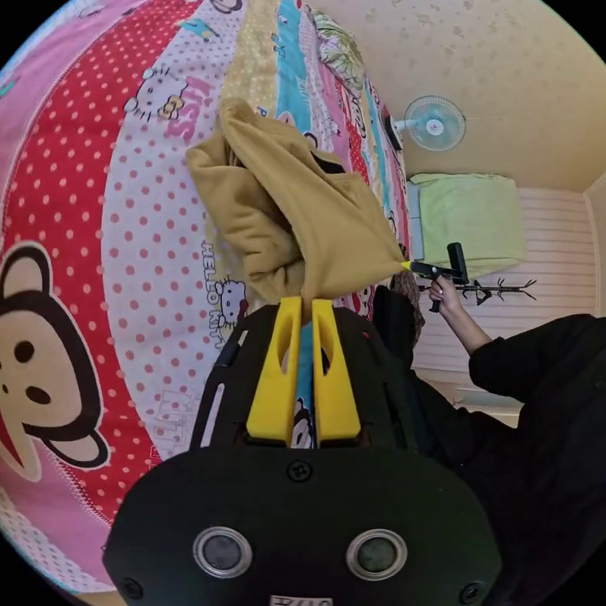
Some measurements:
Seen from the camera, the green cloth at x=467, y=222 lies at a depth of 1.4 m.
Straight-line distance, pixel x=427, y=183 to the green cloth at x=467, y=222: 0.5 m.
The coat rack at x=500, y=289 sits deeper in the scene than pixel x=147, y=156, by 1.3 m.
